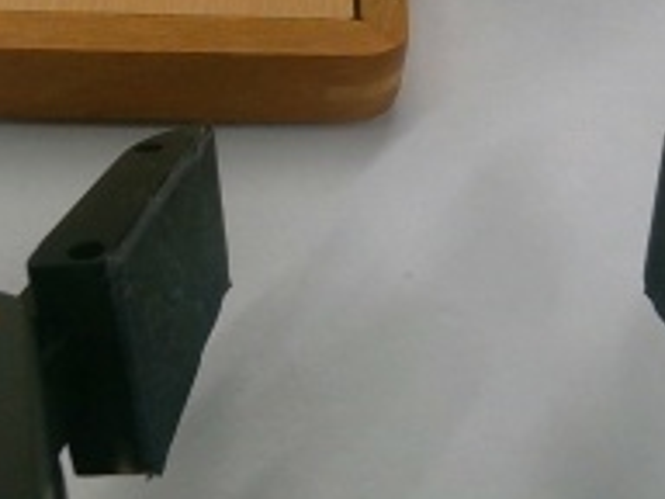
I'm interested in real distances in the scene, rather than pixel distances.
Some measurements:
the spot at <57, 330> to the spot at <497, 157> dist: 95 mm
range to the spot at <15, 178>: 138 mm
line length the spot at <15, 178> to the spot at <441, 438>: 87 mm
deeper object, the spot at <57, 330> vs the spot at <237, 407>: the spot at <237, 407>
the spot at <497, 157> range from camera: 144 mm
